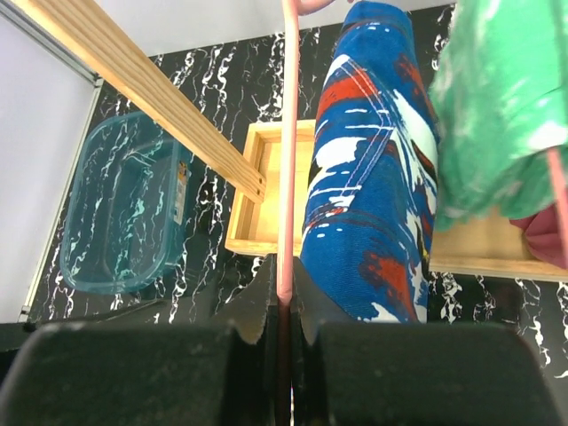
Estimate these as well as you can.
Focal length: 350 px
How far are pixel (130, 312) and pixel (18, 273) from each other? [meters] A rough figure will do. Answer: 0.78 meters
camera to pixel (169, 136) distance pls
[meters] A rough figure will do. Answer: 0.78 meters
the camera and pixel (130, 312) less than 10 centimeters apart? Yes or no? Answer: no
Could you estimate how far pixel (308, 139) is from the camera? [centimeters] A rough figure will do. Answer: 64 centimeters
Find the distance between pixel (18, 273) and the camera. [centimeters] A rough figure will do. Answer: 83 centimeters
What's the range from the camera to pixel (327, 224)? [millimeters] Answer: 196 millimeters
